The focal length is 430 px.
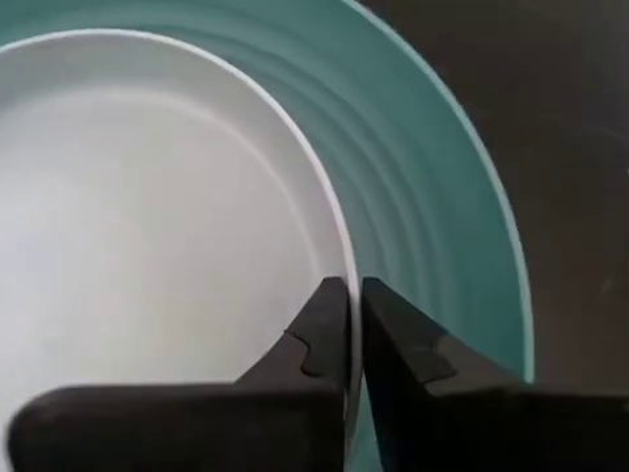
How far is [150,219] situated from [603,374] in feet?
0.581

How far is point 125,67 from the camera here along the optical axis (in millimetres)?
134

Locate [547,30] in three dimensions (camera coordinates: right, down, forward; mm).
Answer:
(108, -95, 196)

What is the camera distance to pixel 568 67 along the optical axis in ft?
0.631

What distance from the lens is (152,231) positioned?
13.8cm

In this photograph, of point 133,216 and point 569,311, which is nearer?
point 133,216

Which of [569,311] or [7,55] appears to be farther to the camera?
[569,311]

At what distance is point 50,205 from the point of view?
14.1cm

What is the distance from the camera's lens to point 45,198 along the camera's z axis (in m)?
0.141

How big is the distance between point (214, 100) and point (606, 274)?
0.166m

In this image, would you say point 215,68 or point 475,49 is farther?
point 475,49

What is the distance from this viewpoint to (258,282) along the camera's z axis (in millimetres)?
130

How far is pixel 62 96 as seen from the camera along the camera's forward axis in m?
0.140

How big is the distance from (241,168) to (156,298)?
0.049 metres

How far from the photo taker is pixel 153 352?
13.2cm

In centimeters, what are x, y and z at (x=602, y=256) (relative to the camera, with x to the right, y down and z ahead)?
(11.8, 0.8, 17.4)

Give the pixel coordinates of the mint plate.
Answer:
(434, 216)

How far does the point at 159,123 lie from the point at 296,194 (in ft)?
0.173
